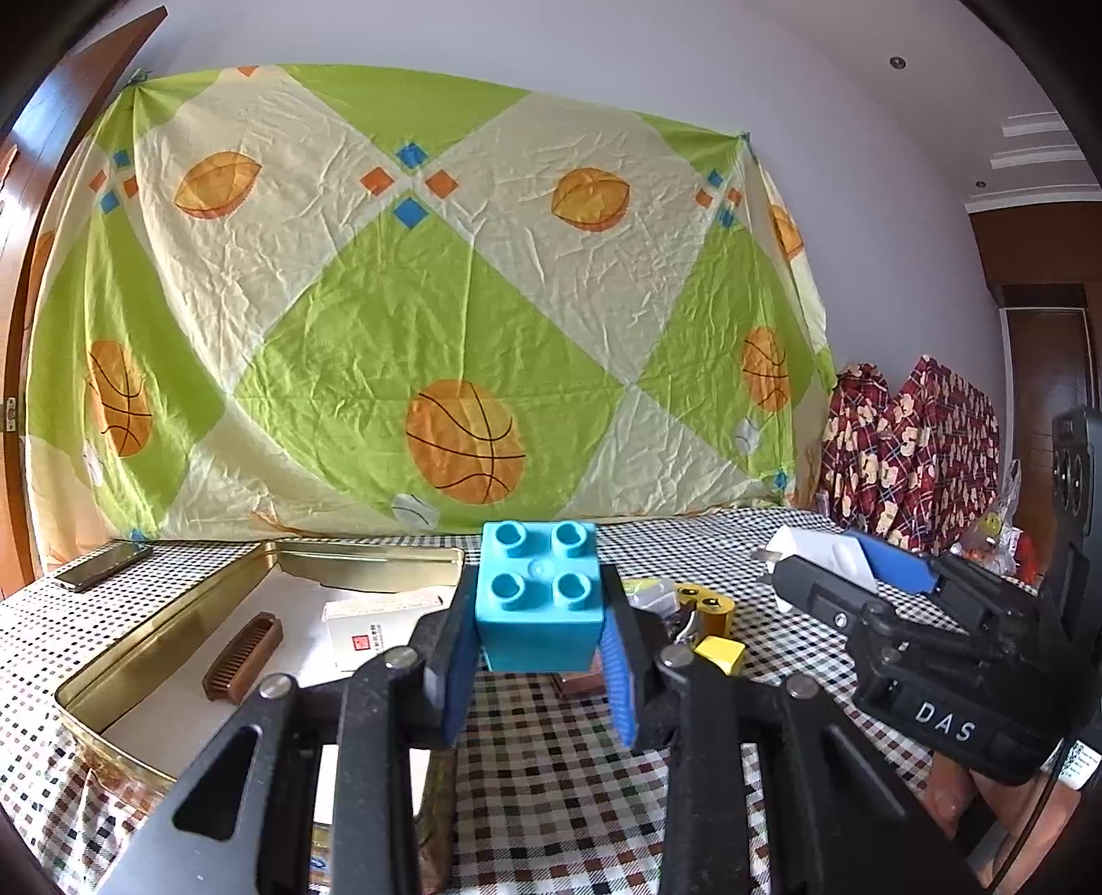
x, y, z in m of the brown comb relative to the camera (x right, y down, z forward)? (-0.185, 0.117, 0.196)
